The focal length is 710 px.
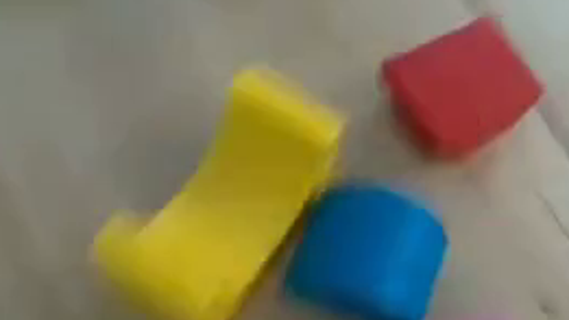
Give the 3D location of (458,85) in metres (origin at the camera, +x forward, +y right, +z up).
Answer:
(0.193, 0.048, 0.020)

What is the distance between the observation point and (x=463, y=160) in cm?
20.3

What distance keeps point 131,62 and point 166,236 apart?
0.069 meters

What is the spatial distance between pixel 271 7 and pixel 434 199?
0.080m

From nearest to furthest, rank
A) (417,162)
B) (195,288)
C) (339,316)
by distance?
(195,288) < (339,316) < (417,162)

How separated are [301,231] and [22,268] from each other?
0.070 m

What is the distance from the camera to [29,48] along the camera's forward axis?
0.219 m

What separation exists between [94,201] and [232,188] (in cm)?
3.8

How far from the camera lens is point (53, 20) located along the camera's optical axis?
0.735 ft

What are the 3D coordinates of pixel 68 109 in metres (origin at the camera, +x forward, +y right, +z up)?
(0.209, -0.058, 0.013)

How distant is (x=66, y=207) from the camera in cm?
19.4

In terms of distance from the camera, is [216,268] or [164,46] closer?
[216,268]

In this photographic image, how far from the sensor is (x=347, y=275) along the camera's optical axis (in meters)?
0.167

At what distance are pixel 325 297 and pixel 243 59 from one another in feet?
0.266

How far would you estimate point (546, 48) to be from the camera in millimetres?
228

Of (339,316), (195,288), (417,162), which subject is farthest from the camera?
(417,162)

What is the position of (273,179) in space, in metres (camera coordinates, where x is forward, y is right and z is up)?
(0.181, -0.002, -0.005)

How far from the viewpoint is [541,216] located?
0.197 meters

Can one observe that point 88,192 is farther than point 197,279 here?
Yes

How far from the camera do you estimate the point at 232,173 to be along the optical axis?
0.184 metres

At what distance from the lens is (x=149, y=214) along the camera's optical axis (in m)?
0.194

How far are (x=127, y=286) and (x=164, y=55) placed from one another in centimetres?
8.1

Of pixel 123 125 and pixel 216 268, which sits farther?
pixel 123 125
